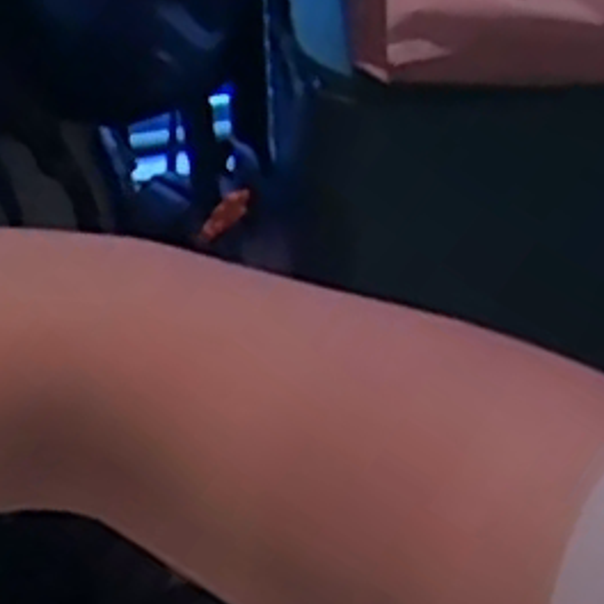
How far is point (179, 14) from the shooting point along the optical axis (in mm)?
691

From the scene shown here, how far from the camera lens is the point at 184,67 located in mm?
709

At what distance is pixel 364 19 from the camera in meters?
0.653

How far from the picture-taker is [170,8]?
2.255ft

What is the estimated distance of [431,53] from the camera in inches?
23.85

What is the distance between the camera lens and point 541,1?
1.986 ft

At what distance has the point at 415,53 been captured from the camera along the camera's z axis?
59.8 cm

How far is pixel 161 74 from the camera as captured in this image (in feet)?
2.312

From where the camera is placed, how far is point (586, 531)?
0.219 meters
